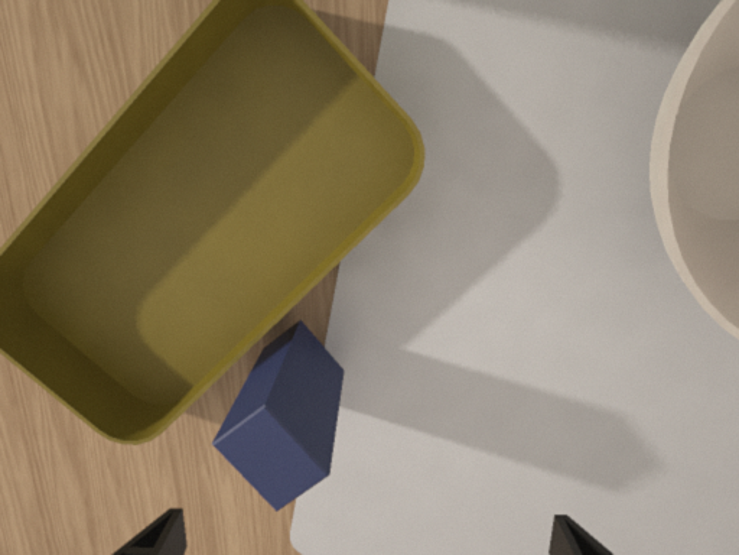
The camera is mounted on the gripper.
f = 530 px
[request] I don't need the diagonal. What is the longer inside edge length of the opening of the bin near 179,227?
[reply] around 20.3 cm
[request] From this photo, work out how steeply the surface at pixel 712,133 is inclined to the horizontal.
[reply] around 0°
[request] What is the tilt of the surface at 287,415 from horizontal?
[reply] around 90°
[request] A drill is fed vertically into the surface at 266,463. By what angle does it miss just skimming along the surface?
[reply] around 90°
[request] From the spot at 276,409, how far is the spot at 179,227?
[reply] around 11.9 cm
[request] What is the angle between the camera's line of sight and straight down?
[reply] around 15°
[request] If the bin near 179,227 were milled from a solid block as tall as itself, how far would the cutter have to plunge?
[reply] around 3.6 cm
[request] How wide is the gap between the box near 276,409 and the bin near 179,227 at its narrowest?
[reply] around 0.9 cm
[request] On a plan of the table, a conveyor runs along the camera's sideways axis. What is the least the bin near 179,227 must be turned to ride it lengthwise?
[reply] around 44°
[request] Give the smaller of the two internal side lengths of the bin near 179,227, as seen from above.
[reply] around 10.4 cm
